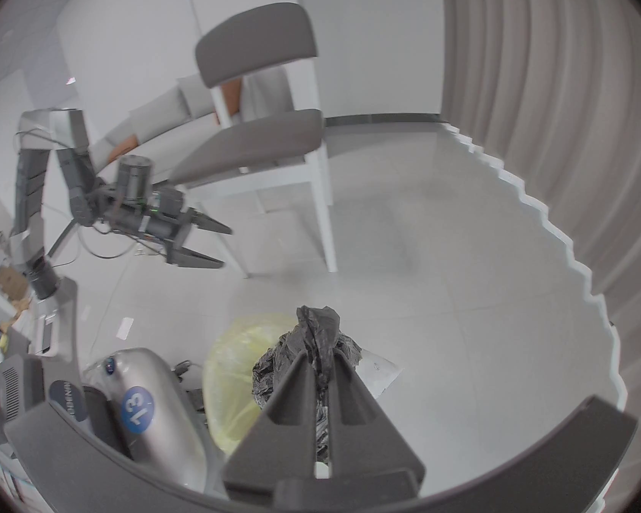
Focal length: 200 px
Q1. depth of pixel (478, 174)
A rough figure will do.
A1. 0.99 m

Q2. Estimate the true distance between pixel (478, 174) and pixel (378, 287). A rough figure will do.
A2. 1.09 m

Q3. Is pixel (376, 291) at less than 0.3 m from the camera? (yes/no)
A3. no

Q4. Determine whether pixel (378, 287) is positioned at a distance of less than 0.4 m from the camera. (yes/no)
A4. no

